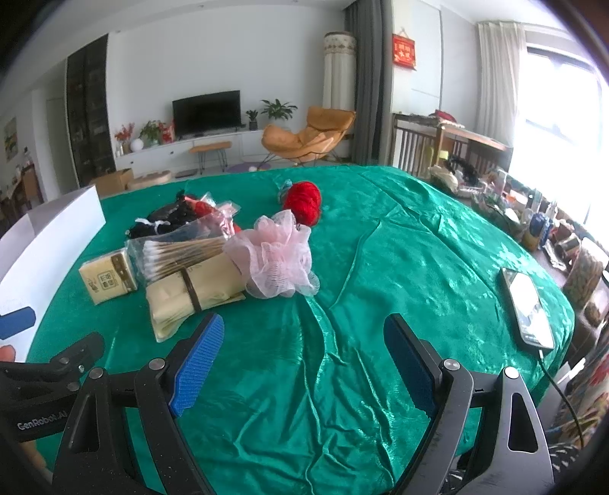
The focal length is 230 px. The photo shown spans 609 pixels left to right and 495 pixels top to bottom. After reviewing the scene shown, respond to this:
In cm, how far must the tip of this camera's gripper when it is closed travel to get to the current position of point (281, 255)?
8.3

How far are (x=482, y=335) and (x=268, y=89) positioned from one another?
298.7cm

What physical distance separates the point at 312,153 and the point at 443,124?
1.10 meters

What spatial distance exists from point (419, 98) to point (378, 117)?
1.775 ft

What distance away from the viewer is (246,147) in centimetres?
250.3

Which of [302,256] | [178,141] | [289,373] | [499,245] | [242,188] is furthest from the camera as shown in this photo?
[178,141]

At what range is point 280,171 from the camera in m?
0.61

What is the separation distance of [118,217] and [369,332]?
545 millimetres

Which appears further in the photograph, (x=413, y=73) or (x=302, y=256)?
(x=413, y=73)

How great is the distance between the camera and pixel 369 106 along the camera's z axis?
6.795 ft

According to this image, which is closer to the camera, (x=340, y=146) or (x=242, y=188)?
(x=242, y=188)

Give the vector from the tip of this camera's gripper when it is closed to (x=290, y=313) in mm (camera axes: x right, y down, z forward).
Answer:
(-12, 21, 88)

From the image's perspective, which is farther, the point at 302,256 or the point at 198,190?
the point at 198,190

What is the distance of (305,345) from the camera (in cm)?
18.7

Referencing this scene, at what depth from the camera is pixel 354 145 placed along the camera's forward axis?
8.241ft

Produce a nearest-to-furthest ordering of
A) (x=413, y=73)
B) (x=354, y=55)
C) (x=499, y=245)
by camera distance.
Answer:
(x=499, y=245) < (x=413, y=73) < (x=354, y=55)

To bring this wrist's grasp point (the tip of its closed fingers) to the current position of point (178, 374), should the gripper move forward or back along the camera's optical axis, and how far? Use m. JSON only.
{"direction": "back", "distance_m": 0.066}

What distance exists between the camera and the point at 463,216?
396 millimetres

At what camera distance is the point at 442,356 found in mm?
165

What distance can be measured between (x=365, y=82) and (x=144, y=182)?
2688 mm

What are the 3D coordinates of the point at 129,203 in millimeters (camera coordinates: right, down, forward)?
(-441, -124, 472)

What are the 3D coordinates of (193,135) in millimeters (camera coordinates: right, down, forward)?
(-1304, -1417, 2370)

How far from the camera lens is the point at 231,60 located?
1.99m

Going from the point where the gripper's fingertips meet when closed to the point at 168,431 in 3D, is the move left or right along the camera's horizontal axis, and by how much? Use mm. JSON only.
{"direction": "left", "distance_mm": 36}

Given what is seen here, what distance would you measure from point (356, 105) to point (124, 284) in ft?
9.04

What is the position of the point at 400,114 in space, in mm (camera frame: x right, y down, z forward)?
(968, -1347, 1854)

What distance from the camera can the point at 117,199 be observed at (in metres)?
0.51
